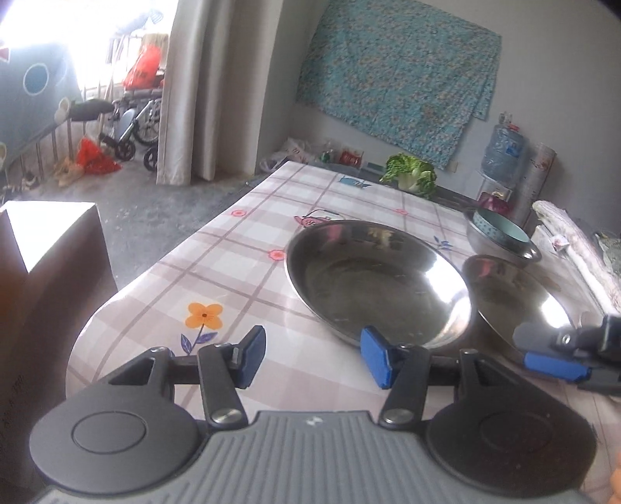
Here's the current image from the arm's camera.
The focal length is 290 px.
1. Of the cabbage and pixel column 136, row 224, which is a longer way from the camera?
pixel column 136, row 224
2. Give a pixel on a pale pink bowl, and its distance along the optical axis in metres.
no pale pink bowl in view
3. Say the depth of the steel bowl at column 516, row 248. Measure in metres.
0.378
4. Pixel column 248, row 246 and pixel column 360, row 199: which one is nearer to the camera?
pixel column 248, row 246
